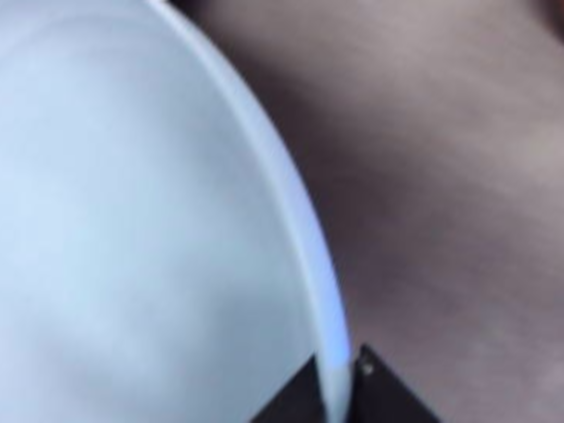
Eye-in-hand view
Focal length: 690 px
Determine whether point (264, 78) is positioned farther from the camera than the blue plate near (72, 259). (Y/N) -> Y
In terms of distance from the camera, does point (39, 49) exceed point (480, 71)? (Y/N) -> N
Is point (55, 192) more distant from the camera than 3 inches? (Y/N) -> Y
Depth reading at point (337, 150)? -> Approx. 11.9 inches
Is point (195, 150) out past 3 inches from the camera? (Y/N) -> Y
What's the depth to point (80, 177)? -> Approx. 7.9 inches
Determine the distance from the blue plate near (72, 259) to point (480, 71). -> Approx. 7.2 inches
